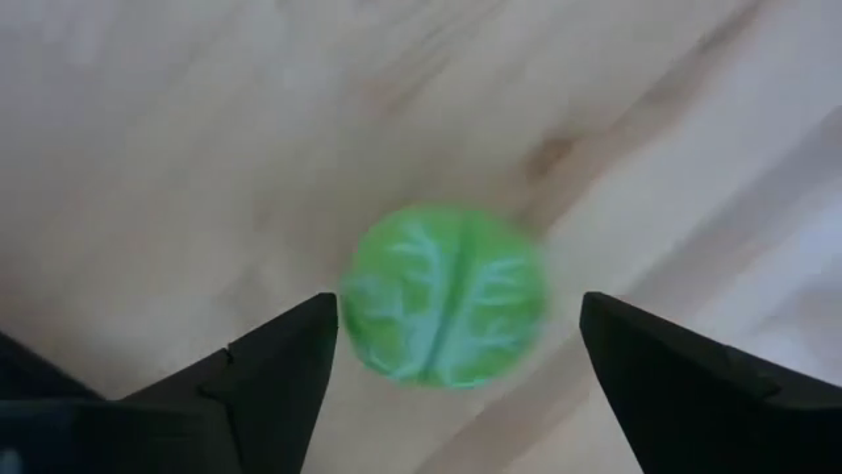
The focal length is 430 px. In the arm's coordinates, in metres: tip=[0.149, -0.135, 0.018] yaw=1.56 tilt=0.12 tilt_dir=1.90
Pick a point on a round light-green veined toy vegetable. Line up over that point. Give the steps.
Round light-green veined toy vegetable: pixel (442, 282)
Going straight down, the gripper lands at: (463, 315)
Gap right in the image ≈ -0.006 m
Gap up in the image ≈ 0.013 m
Image right, in the arm's axes = (cos(yaw), sin(yaw)) = (cos(1.56), sin(1.56)) = (0.011, 1.000)
Image up, in the arm's axes = (-sin(yaw), cos(yaw)) = (-1.000, 0.011)
Move = gap right × image right + gap up × image up = -0.006 × (0.011, 1.000) + 0.013 × (-1.000, 0.011) = (-0.013, -0.006) m
New position = tip + move = (0.149, -0.135) + (-0.013, -0.006) = (0.136, -0.141) m
Length of the move = √((-0.013)² + (-0.006)²) = 0.014 m
Lined up before the move (within 0.02 m)? 0.014 < 0.02, so yes
